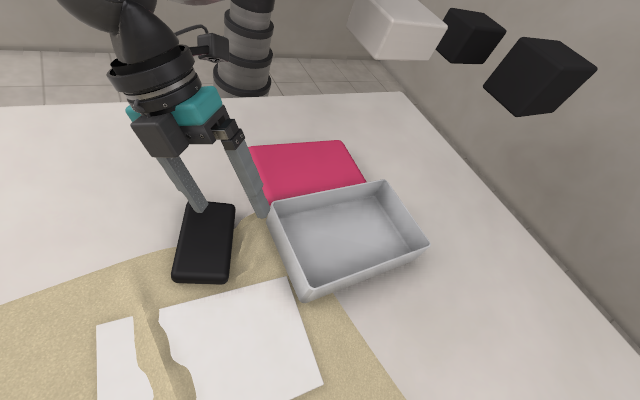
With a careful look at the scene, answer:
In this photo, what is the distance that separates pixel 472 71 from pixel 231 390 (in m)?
2.279

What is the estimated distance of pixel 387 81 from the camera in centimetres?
254.4

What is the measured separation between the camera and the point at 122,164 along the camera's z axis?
0.466m

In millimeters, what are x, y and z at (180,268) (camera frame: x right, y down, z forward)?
(-168, 82, 373)

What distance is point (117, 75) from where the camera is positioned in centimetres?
26.3

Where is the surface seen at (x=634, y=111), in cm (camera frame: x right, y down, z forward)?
(144.9, -40.8, 143.2)

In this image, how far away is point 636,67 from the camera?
1.398m

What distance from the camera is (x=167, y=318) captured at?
1.170 ft

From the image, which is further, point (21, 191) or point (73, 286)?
point (21, 191)

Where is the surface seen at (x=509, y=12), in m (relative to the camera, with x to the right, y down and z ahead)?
(1.089, -1.077, 1.785)

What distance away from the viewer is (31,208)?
1.277 feet

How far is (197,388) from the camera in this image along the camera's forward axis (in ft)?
1.069

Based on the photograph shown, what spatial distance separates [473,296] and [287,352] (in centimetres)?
32.3

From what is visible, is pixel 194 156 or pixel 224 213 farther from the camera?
pixel 194 156

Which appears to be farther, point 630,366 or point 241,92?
point 241,92

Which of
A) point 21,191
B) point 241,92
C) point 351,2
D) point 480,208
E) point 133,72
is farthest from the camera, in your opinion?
point 351,2

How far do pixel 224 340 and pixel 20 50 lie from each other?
2.064m

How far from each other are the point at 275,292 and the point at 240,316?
0.053 m

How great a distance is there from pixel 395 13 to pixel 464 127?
5.434ft

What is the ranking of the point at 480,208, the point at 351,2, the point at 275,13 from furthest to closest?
the point at 351,2 > the point at 275,13 > the point at 480,208

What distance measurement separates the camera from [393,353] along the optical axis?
414 millimetres

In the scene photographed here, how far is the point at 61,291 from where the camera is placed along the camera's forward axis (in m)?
0.344

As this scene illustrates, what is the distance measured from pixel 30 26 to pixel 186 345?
199.1cm
